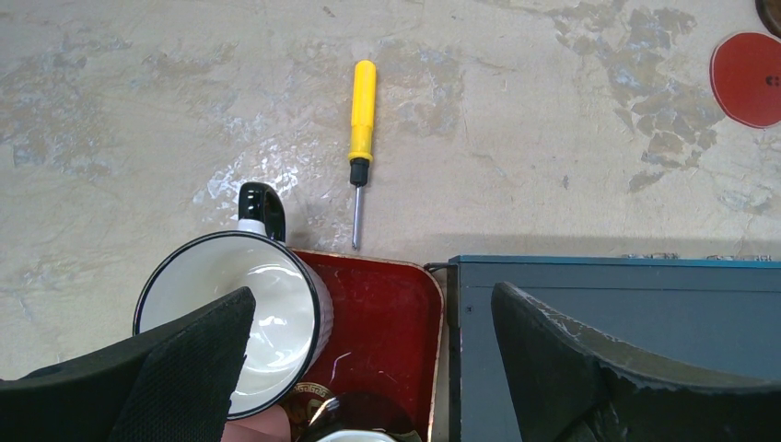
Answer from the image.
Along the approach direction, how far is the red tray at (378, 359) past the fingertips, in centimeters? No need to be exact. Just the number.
4
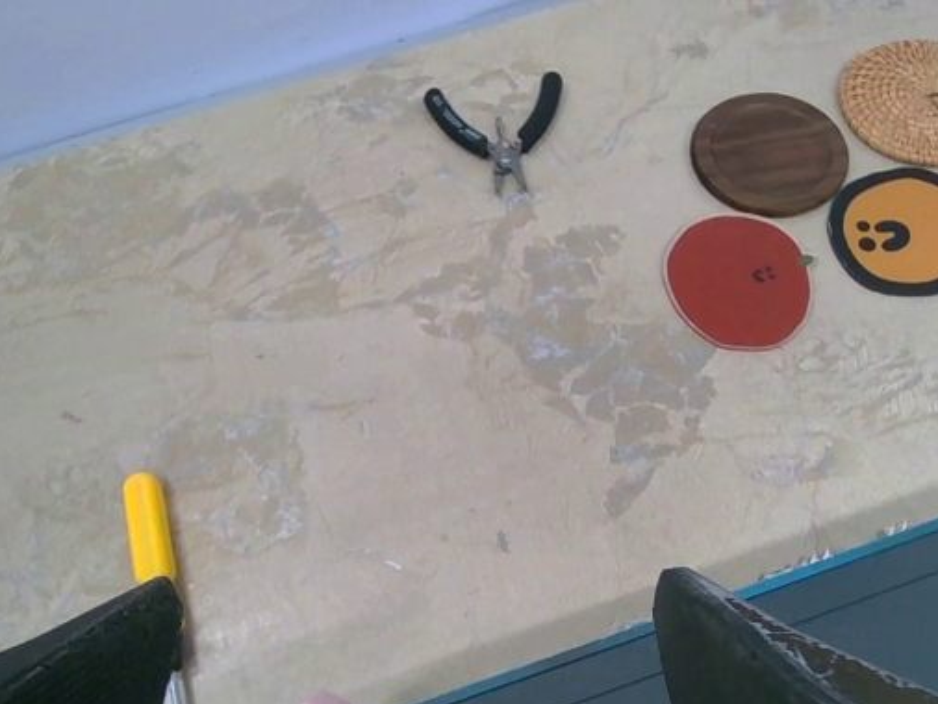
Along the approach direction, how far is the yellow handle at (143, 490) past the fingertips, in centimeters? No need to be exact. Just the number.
17
